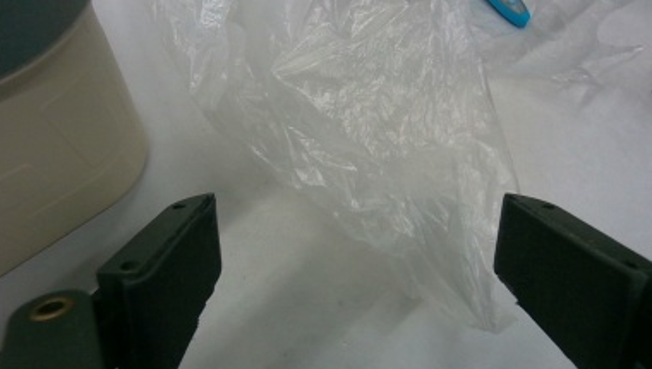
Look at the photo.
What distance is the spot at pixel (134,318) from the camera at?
Approximately 6cm

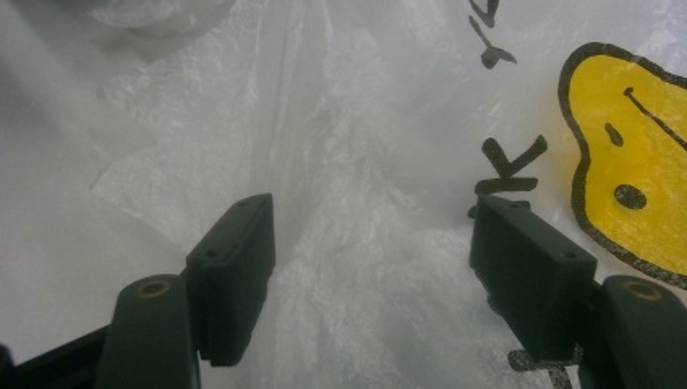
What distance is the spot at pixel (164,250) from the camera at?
Approximately 13cm

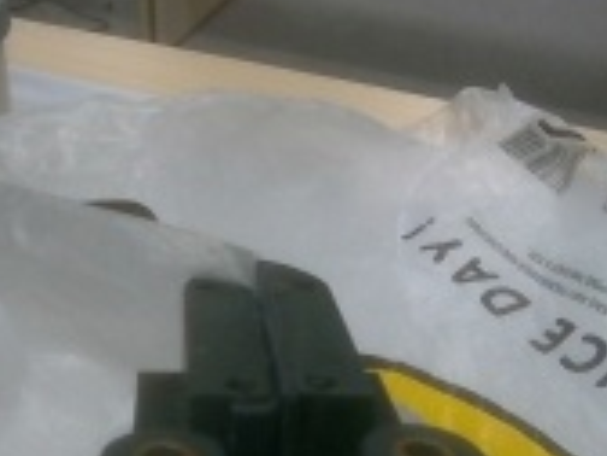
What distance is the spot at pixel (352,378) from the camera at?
Approximately 8cm

